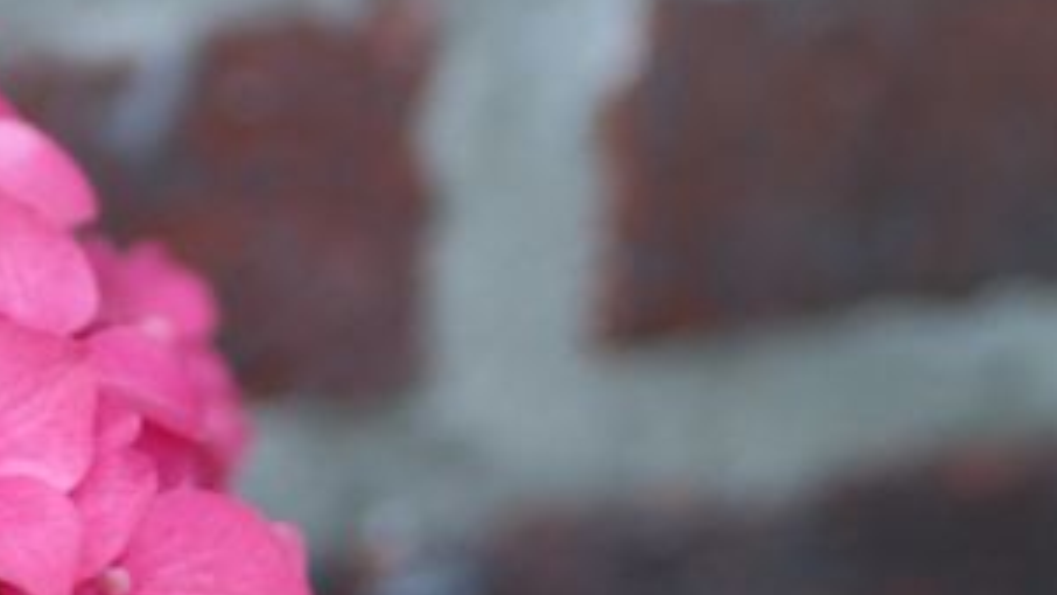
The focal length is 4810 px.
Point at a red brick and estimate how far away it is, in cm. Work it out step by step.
Location: (274, 183)
Opposite edges: (124, 64), (418, 365)
Apparent span = √((418 − 124)² + (365 − 64)²) = 421 px
Real span ≈ 6.9 cm
Depth = focal length × real span ÷ apparent span = 4810 × 6.9 ÷ 421 = 78.8 cm
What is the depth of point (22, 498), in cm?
49.1
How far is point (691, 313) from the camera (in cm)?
82.1
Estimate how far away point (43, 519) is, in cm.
49.0
